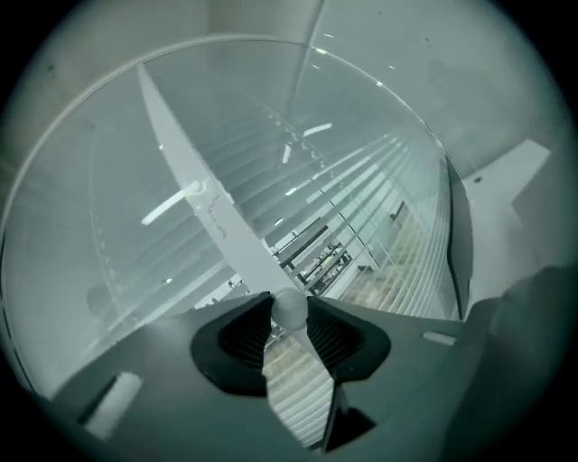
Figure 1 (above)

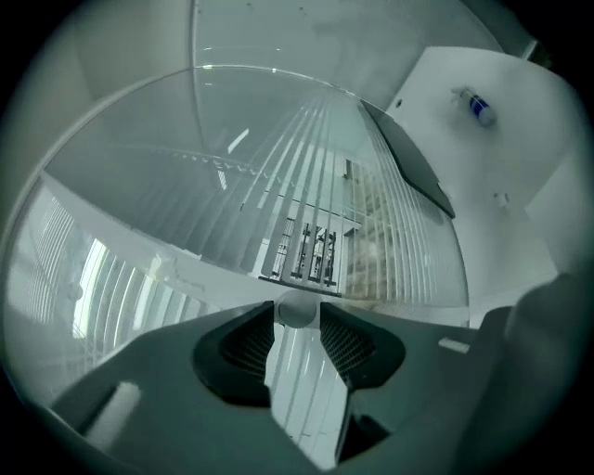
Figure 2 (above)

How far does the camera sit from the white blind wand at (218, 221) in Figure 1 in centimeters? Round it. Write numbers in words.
twelve centimetres
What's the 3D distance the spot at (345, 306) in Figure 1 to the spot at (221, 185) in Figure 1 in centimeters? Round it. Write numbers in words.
eighteen centimetres
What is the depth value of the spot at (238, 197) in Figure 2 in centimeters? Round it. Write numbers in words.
eighteen centimetres
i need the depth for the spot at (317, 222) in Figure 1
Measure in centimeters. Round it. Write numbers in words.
seventeen centimetres
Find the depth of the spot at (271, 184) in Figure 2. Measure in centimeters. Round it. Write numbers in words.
twenty-one centimetres
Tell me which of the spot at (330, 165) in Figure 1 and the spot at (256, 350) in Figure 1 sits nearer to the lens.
the spot at (256, 350) in Figure 1
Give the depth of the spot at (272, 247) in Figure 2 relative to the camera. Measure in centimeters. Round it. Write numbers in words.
sixteen centimetres
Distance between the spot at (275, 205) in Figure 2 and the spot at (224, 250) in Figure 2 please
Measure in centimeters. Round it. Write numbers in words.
nine centimetres
